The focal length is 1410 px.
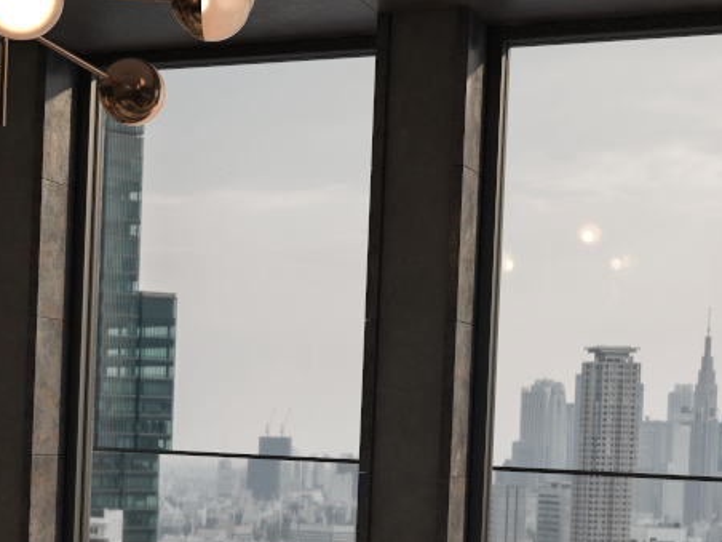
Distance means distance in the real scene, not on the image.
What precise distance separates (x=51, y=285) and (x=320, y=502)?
1.54m

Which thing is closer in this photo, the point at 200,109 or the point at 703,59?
the point at 703,59

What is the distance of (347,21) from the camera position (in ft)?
19.2

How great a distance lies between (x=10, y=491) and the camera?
20.2 ft

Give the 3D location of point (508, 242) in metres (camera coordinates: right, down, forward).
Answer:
(0.59, -0.11, 5.71)

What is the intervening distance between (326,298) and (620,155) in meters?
1.34

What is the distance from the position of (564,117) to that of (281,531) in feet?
6.77

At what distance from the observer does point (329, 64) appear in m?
6.11

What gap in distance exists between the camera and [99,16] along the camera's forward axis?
5945 millimetres

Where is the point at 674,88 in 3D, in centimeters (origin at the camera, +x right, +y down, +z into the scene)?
(120, -69, 554)

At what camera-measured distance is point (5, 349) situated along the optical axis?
624 centimetres

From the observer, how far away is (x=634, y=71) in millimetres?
5611

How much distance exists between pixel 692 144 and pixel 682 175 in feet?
0.39

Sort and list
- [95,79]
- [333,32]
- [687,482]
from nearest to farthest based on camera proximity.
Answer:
[687,482] → [333,32] → [95,79]

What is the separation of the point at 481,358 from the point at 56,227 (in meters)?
2.01

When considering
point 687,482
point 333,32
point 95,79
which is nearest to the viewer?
point 687,482

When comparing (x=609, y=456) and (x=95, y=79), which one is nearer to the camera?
(x=609, y=456)

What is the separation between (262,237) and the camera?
6129 mm

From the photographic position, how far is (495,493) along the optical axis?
560 centimetres

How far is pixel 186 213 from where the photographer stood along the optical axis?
6281 mm

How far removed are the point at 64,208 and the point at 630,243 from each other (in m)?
2.51

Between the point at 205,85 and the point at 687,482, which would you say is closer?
the point at 687,482

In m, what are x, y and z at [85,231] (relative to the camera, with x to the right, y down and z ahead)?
(-1.24, -0.17, 6.42)
